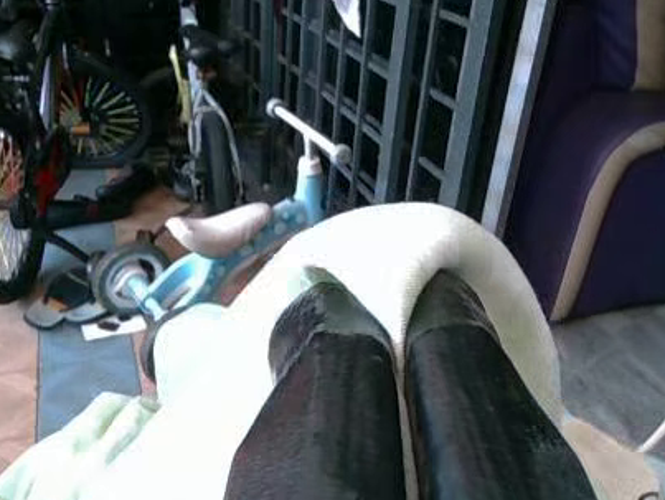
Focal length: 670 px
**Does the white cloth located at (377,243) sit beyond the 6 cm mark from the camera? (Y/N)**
Y.

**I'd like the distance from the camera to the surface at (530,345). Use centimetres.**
10.7 cm.

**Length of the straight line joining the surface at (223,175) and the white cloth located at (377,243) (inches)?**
57.0 in.

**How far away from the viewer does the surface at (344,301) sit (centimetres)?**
8.3 cm.

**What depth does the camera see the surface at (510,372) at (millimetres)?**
70 mm.

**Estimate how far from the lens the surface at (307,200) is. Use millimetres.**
1440 mm.

